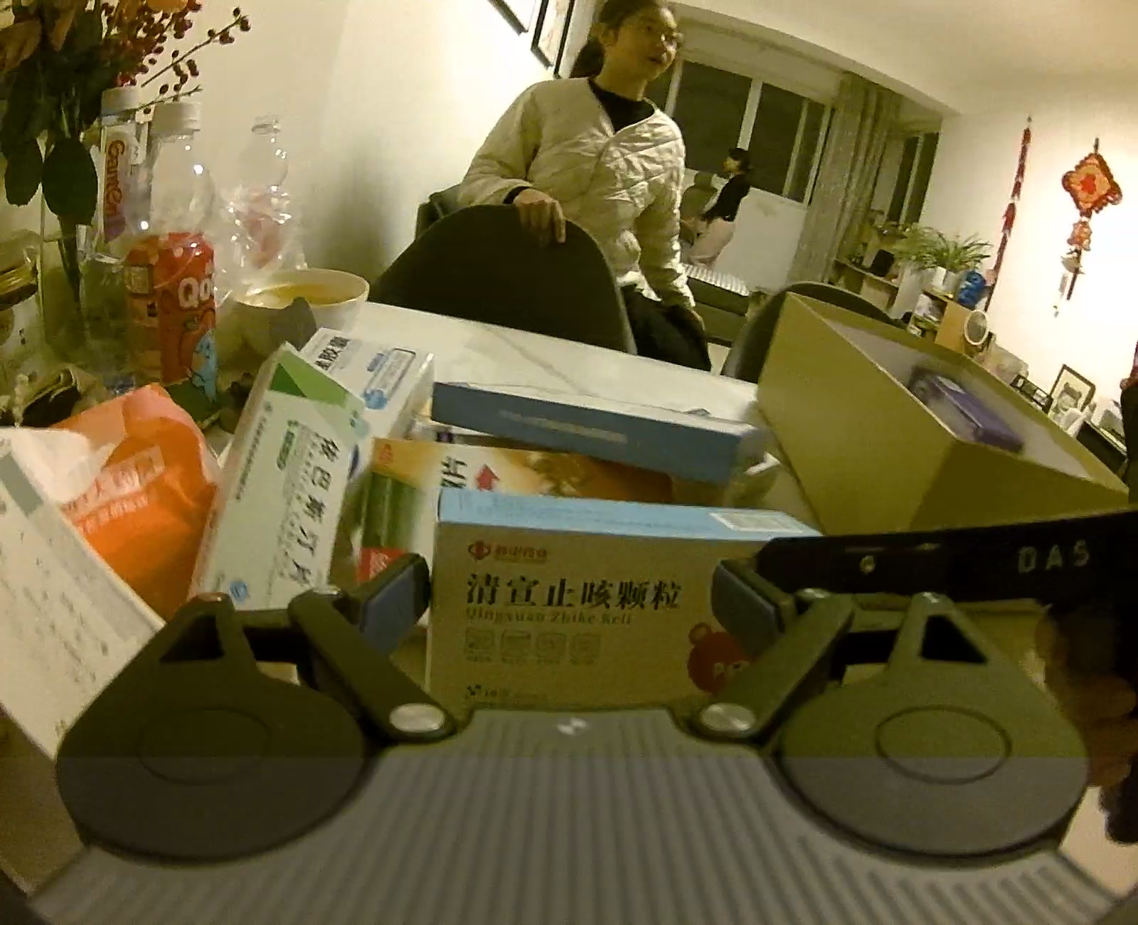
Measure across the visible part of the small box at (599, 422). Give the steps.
Physical span ~ 2.8 cm
Endpoints: (593, 455), (604, 399)
Apparent span = sqrt((604 - 593)**2 + (455 - 399)**2) = 57 px
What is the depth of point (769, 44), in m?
3.340
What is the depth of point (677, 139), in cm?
107.4
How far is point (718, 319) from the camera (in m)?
2.979
